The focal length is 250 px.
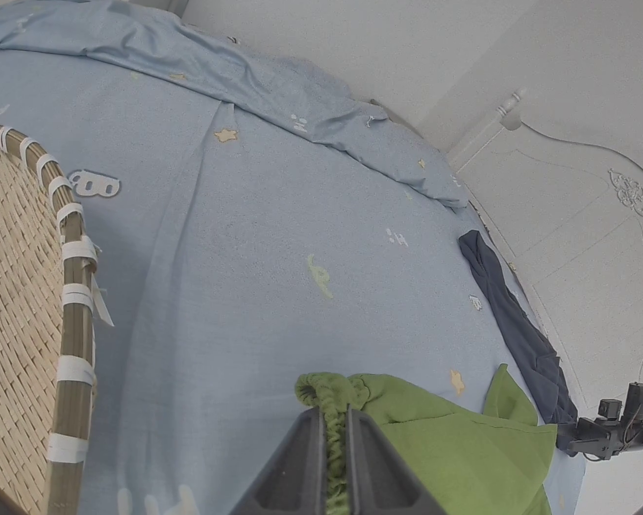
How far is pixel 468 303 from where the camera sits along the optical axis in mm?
435

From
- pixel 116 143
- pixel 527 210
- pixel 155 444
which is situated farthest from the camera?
pixel 527 210

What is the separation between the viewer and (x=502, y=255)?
889 millimetres

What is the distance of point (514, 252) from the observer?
2.825ft

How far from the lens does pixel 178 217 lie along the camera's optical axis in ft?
0.685

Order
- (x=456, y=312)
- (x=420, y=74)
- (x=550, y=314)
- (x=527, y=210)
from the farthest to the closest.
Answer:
1. (x=420, y=74)
2. (x=527, y=210)
3. (x=550, y=314)
4. (x=456, y=312)

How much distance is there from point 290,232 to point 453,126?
4.960 feet

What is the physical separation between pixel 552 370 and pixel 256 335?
0.683m

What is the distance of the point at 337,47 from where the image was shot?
3.765 feet

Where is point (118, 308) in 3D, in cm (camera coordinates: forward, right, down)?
(14.0, -13.4, 3.1)

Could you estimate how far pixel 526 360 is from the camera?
0.448 metres

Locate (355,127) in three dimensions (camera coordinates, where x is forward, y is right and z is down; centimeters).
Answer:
(53.0, 7.1, -28.7)

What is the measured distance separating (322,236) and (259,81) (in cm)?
34.2

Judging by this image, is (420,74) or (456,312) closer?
(456,312)

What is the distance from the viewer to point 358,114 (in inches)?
22.48

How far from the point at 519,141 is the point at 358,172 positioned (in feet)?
3.160

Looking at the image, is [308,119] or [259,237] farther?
[308,119]

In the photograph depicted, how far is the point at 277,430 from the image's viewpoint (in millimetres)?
147

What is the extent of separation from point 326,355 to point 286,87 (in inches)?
19.02

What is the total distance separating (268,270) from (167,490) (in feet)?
0.598

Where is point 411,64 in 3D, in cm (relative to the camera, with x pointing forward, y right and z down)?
(125.3, 51.2, -114.9)

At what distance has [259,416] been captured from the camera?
14.8 centimetres

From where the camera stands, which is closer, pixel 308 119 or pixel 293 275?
pixel 293 275
